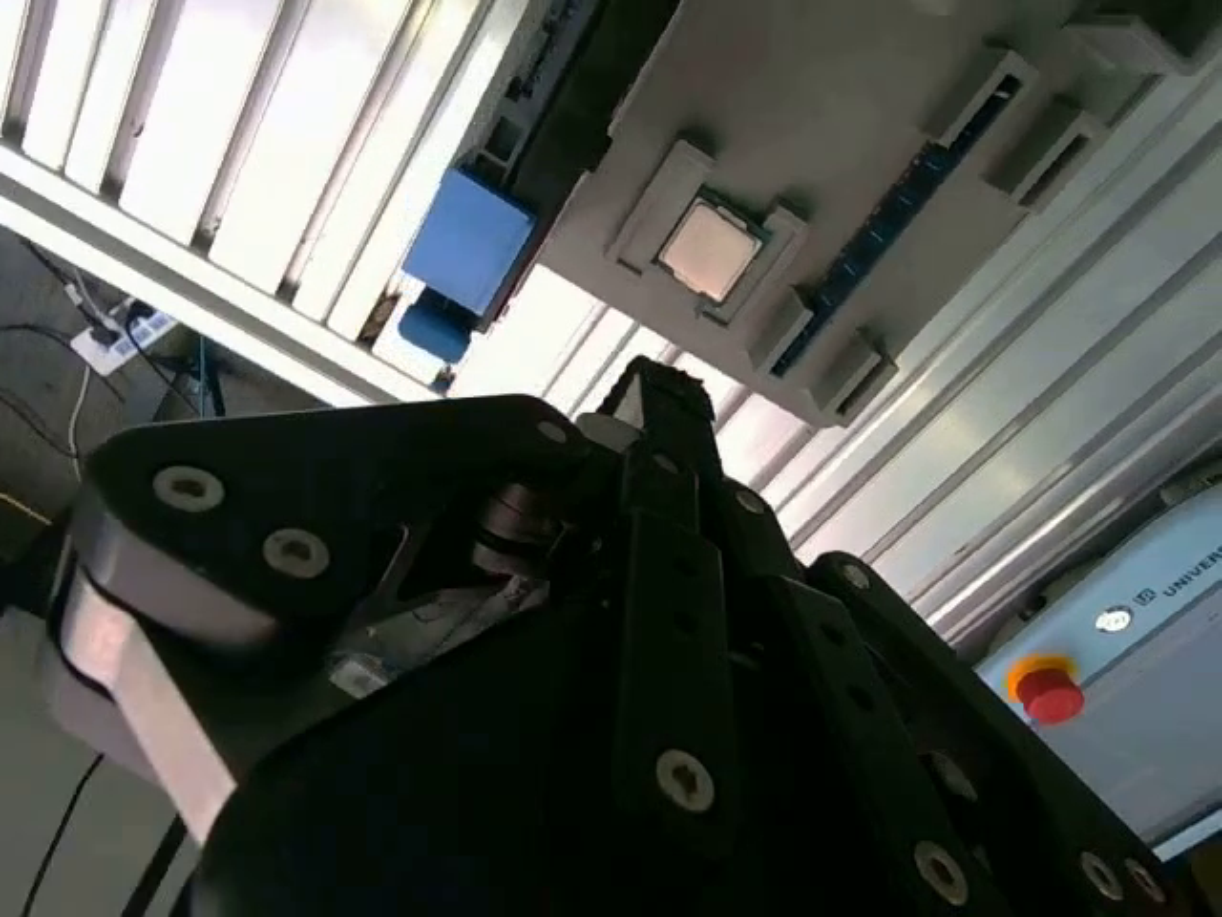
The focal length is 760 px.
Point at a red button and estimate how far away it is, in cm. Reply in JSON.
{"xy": [1051, 696], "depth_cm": 38.4}
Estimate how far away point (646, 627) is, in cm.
8.0
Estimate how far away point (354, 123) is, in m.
0.30
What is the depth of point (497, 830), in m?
0.06
